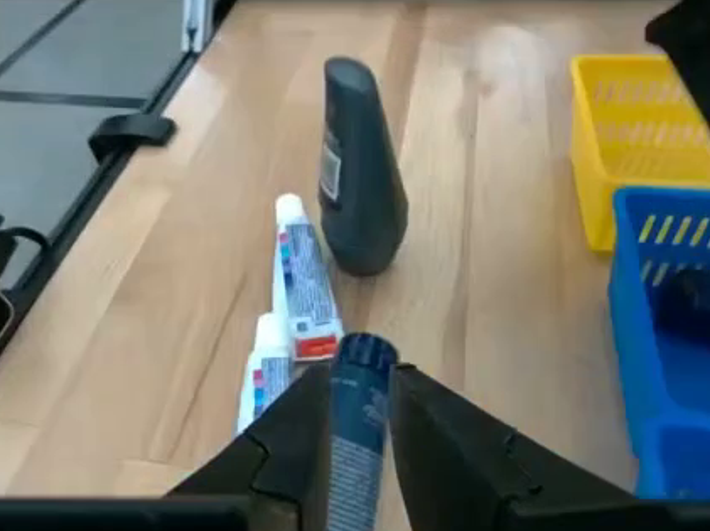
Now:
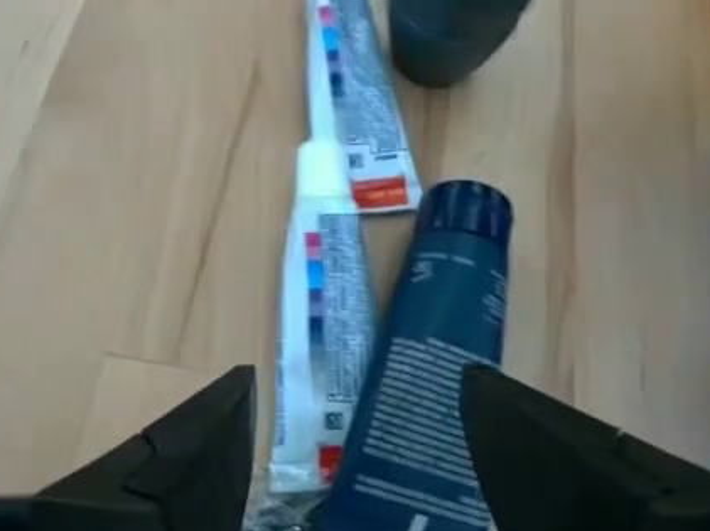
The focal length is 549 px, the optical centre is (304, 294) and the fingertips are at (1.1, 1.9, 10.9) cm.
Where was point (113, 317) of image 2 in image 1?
[133, 433]
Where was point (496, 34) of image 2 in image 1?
[391, 242]
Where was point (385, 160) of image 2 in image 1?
[322, 325]
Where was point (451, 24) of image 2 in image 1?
[359, 237]
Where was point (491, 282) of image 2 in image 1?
[370, 396]
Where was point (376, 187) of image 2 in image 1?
[316, 343]
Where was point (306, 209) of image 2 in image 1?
[256, 355]
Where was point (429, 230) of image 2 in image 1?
[337, 365]
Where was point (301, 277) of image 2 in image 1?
[250, 399]
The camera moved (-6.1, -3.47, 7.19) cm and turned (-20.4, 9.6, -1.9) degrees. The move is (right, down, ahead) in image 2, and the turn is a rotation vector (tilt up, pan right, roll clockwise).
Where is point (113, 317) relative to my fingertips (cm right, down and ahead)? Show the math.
In image 1: (133, 433)
Lens distortion: small
With the camera's turn undone = (133, 433) rotated by (20.4, -9.6, 1.9) degrees = (29, 229)
Shift in y = 229 - 317 = -88 px
Pixels from centre = 229 - 294 = -65 px
Depth = (focal length × move down - pixels from centre × move ahead) / shift = (549 × (-3.47) - (-65) × 7.19) / (-88) = (-1905.03 - (-467.35)) / (-88) = -1437.68 / (-88) = 16.3 cm
Right of the camera = (x - centre x) × depth / focal length = (113 - 304) × 16.3 / 549 = -5.7 cm
Down from the camera = (y - centre y) × depth / focal length = (317 - 294) × 16.3 / 549 = 0.7 cm
From the fingertips = (right, down, depth) - fingertips = (-5.7, 0.7, 16.3) - (1.1, 1.9, 10.9) = (-6.8, -1.2, 5.4) cm
Between the fingers? no
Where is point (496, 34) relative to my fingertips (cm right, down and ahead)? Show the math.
In image 1: (391, 242)
Lens distortion: small
With the camera's turn undone = (391, 242) rotated by (20.4, -9.6, 1.9) degrees = (307, 32)
Shift in x = 307 - 496 = -189 px
Pixels from centre = 307 - 304 = 3 px
Depth = (focal length × move right - pixels from centre × move ahead) / shift = (549 × (-6.1) - 3 × 7.19) / (-189) = (-3348.9 - 21.57) / (-189) = -3370.47 / (-189) = 17.8 cm
Right of the camera = (x - centre x) × depth / focal length = (496 - 304) × 17.8 / 549 = 6.2 cm
Down from the camera = (y - centre y) × depth / focal length = (34 - 294) × 17.8 / 549 = -8.4 cm
From the fingertips = (right, down, depth) - fingertips = (6.2, -8.4, 17.8) - (1.1, 1.9, 10.9) = (5.1, -10.3, 6.9) cm
Between the fingers? no
